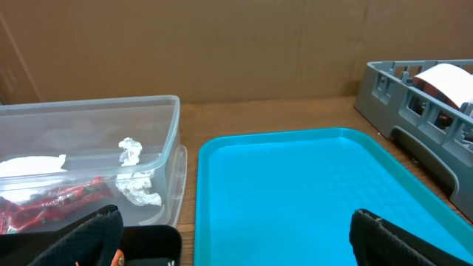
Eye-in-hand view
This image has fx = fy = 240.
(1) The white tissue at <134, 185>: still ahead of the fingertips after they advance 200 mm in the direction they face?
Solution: No
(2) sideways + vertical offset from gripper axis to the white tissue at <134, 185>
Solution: 103 mm left / 79 mm down
